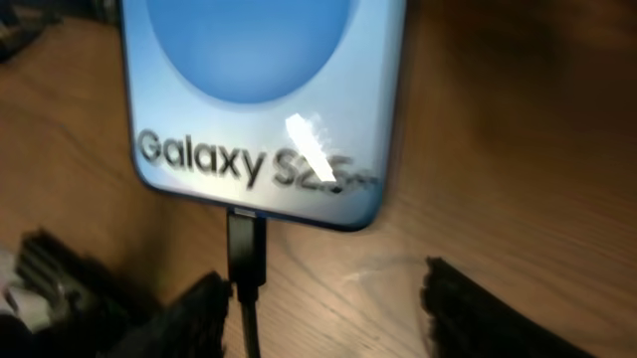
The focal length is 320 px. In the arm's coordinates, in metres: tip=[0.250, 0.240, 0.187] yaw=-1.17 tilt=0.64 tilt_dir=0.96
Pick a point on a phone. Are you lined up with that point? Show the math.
Phone: at (262, 78)
Going straight down, the gripper lands at: (399, 241)
Offset right in the image ≈ -0.003 m
Offset up in the image ≈ 0.057 m
Image right, in the arm's axes = (cos(yaw), sin(yaw)) = (cos(-1.17), sin(-1.17)) = (0.390, -0.921)
Image up, in the arm's axes = (-sin(yaw), cos(yaw)) = (0.921, 0.390)
Move = offset right * image right + offset up * image up = -0.003 * (0.390, -0.921) + 0.057 * (0.921, 0.390) = (0.051, 0.025) m
Goal = tip + move = (0.250, 0.240) + (0.051, 0.025) = (0.301, 0.265) m
Length of the move = sqrt(0.051^2 + 0.025^2) = 0.057 m
Lined up (within 0.02 m)? 0.057 >= 0.02, so no
